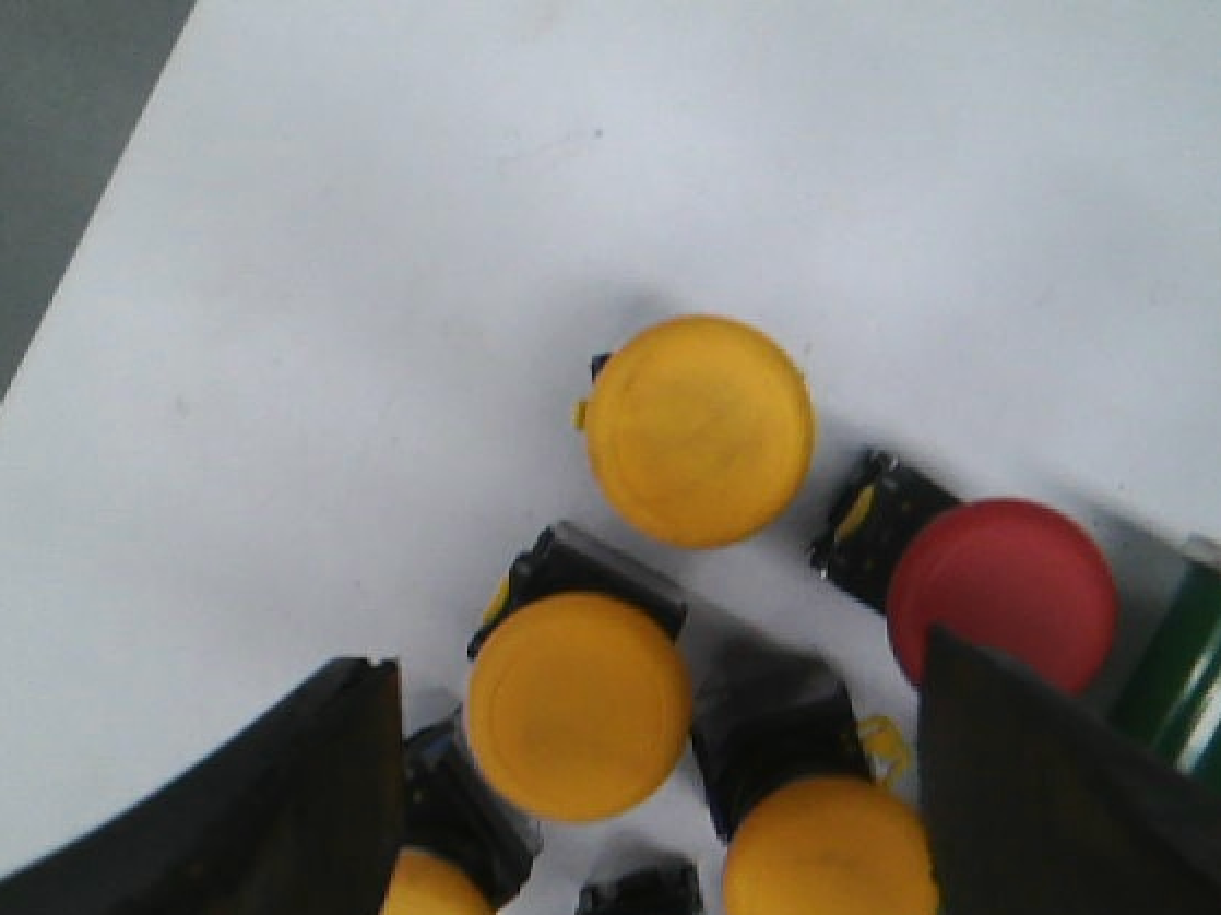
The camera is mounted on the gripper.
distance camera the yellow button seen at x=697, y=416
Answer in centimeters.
17.7 centimeters

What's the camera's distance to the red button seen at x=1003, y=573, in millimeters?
181 millimeters

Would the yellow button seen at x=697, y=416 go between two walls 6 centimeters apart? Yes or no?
yes

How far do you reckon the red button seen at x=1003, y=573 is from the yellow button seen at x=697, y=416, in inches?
2.3 inches

